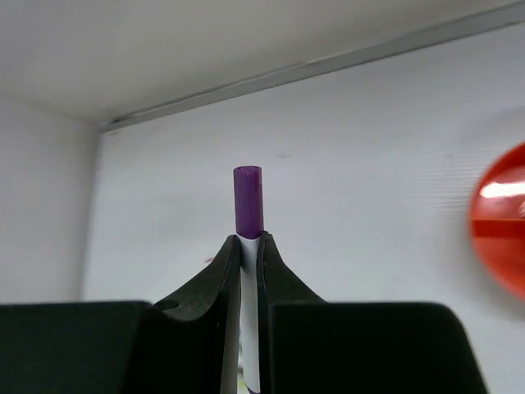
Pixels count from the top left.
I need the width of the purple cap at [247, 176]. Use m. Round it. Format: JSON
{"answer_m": 0.01}
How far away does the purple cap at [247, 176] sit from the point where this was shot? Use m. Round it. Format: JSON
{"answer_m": 0.13}
